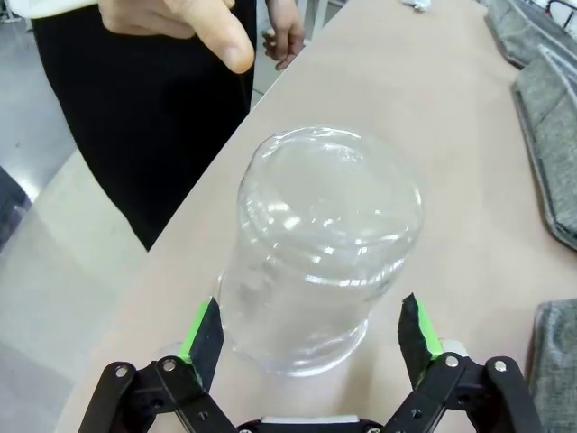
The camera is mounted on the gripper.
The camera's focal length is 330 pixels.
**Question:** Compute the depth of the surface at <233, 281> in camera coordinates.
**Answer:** The surface at <233, 281> sits about 18.4 cm away.

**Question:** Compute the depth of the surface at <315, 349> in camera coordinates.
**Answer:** The surface at <315, 349> sits about 16.5 cm away.

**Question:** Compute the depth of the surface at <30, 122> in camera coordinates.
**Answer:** The surface at <30, 122> sits about 135.5 cm away.

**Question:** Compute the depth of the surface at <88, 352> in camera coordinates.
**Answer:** The surface at <88, 352> sits about 91.4 cm away.

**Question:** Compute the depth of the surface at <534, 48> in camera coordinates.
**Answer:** The surface at <534, 48> sits about 37.5 cm away.

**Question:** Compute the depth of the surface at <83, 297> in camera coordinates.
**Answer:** The surface at <83, 297> sits about 100.0 cm away.

